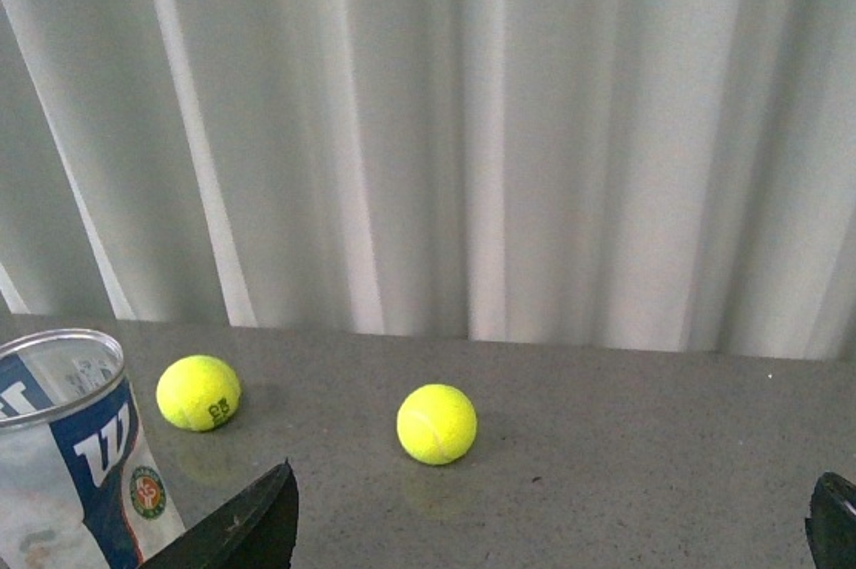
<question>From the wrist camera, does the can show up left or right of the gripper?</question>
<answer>left</answer>
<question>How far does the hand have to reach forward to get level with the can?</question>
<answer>approximately 125 mm</answer>
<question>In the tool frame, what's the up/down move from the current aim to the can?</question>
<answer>down 129 mm</answer>
